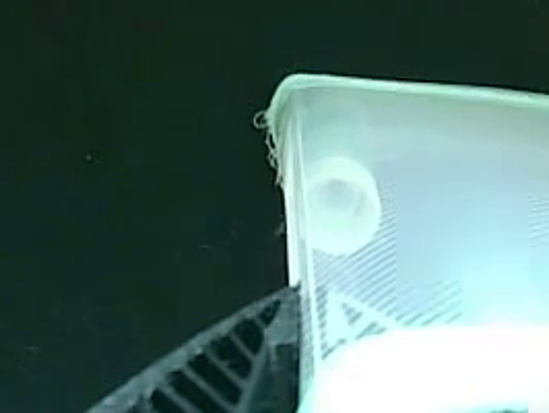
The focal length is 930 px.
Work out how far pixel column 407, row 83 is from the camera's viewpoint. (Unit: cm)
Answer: 28.4
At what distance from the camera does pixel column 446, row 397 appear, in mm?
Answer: 101
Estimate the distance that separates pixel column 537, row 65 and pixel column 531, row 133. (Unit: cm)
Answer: 3.5
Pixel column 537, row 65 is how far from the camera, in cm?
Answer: 28.6
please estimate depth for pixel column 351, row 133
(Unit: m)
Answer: 0.255
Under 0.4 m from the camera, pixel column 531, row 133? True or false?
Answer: True.
